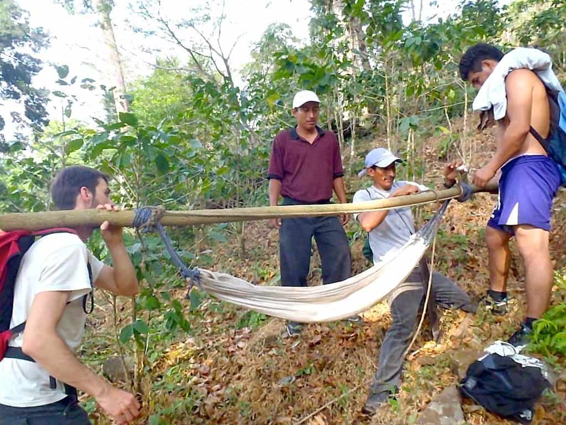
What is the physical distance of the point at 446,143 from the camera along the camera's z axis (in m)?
5.29

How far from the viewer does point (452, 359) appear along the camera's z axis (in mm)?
2160

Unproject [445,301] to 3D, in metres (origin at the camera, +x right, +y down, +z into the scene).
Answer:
(1.11, 0.61, 2.69)

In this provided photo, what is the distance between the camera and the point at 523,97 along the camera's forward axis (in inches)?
75.5

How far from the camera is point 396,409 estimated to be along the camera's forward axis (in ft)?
6.56

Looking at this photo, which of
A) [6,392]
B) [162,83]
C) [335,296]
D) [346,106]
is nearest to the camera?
[6,392]

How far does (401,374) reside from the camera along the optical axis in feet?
7.49

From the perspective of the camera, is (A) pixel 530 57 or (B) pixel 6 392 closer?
(B) pixel 6 392

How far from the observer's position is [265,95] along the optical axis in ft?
14.8

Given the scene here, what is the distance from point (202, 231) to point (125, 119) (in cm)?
216

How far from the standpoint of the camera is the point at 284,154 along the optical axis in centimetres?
299

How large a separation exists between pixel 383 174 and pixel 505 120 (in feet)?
2.26

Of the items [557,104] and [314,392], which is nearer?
[557,104]

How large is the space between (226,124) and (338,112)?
1328 millimetres

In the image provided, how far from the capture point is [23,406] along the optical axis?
1282 millimetres

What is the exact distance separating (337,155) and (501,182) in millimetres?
1224

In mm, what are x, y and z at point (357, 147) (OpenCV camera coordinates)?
(1191, -1033, 6273)

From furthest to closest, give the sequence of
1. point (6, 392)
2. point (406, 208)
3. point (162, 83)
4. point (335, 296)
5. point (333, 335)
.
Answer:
point (162, 83) > point (333, 335) > point (406, 208) > point (335, 296) > point (6, 392)

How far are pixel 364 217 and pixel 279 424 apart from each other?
4.42 feet

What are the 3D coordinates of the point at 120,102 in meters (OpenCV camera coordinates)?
(-2.55, -1.72, 6.18)

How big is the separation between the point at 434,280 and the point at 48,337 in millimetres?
2237

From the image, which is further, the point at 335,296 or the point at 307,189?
the point at 307,189

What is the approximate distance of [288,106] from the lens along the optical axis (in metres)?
4.54
